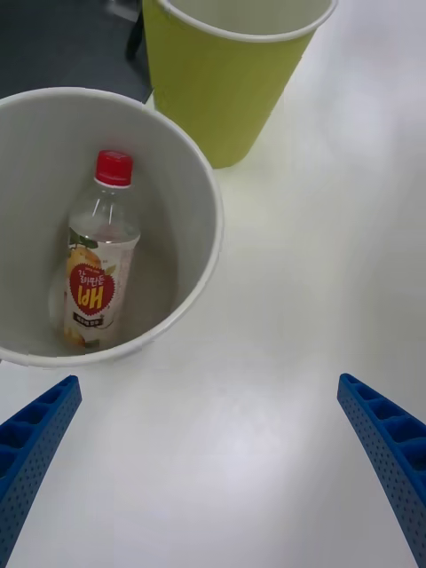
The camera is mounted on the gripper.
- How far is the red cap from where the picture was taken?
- approx. 31.1 cm
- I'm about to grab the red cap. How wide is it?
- approx. 3.0 cm
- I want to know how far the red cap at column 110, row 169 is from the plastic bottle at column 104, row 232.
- approx. 5.7 cm
